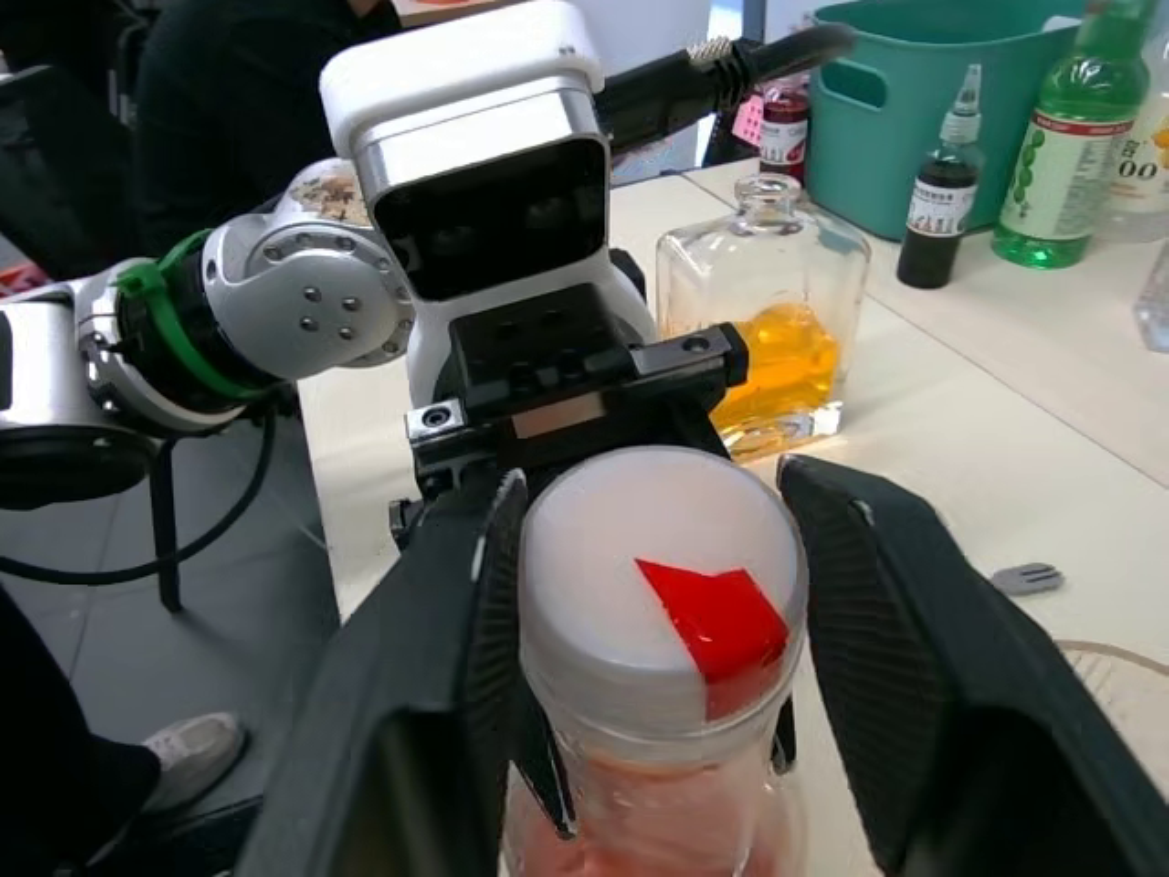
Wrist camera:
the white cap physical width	3 cm
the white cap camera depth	9 cm
